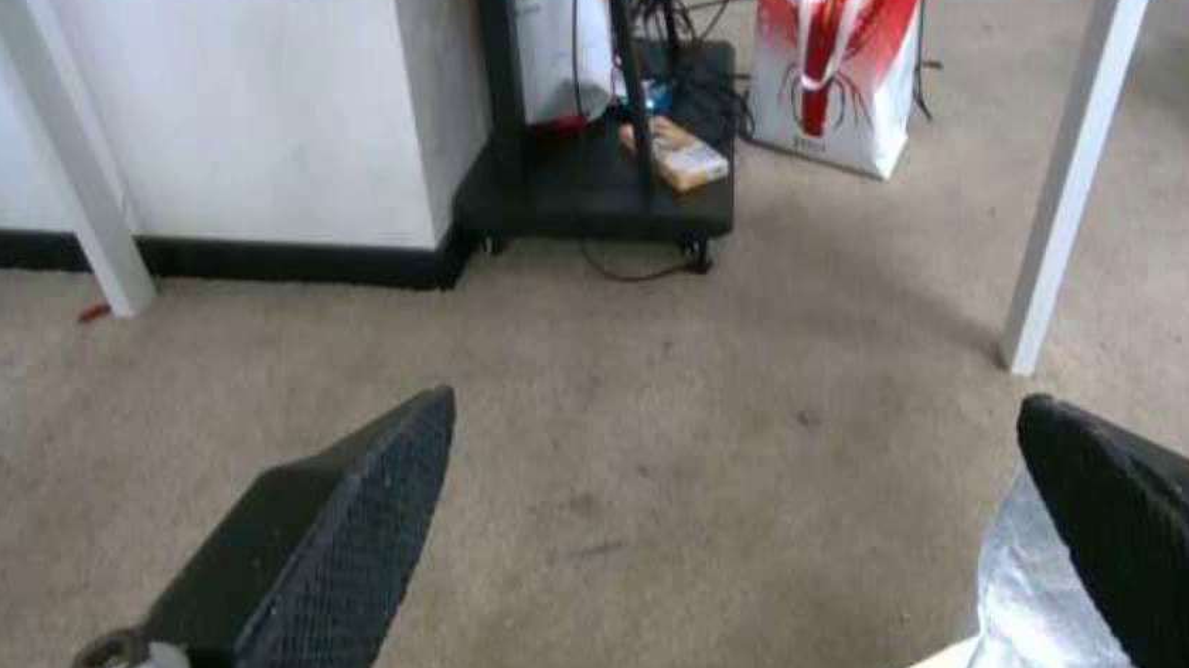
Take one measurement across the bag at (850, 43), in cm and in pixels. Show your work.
Actual size: about 28.4 cm
Endpoints: (757, 32), (915, 52)
Size in the image = sqrt((915 - 757)^2 + (52 - 32)^2) = 159 px
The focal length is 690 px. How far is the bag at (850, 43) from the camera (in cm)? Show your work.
Distance from the camera = focal length * actual size / size in the image = 690 * 28.4 / 159 = 123.2 cm
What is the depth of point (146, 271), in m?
0.977
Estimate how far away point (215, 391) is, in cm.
85.1
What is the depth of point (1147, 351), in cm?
92.1
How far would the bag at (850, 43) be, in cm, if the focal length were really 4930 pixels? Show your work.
Distance from the camera = focal length * actual size / size in the image = 4930 * 28.4 / 159 = 880.6 cm
